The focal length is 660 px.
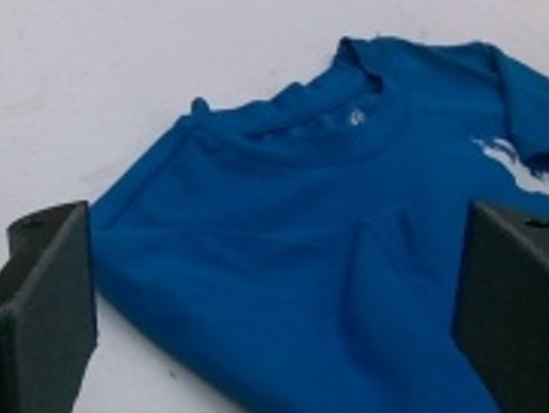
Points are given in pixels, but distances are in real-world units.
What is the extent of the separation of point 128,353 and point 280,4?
0.286m

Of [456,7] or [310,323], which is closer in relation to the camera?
[310,323]

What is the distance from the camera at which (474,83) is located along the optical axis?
1.248 feet

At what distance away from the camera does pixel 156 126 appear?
0.928 ft

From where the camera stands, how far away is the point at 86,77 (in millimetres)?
299

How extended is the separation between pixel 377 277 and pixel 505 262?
0.438 ft

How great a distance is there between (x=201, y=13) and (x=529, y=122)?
0.188 meters

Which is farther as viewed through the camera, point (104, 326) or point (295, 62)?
point (295, 62)

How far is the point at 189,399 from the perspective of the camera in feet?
0.601

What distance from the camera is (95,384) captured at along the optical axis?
17.9cm

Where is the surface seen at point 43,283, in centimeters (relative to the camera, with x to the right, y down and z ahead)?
(-3.0, 1.0, 8.3)

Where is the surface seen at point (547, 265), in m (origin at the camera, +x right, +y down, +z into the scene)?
(0.036, 0.008, 0.089)

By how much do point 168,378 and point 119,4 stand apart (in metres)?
0.246

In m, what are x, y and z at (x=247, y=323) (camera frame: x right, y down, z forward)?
(-0.009, 0.036, 0.201)

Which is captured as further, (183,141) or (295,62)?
(295,62)

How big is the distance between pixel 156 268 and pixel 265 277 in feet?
0.124

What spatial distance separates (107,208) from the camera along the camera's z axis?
23.0 centimetres

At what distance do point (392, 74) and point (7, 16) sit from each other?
7.95 inches

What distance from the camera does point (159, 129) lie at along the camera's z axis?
0.282 metres

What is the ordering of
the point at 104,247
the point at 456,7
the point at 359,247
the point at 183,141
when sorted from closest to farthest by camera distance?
the point at 104,247 < the point at 359,247 < the point at 183,141 < the point at 456,7

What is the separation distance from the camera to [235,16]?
0.389 meters

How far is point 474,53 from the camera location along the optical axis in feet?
1.322

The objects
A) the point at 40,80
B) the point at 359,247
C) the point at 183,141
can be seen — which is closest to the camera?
the point at 359,247
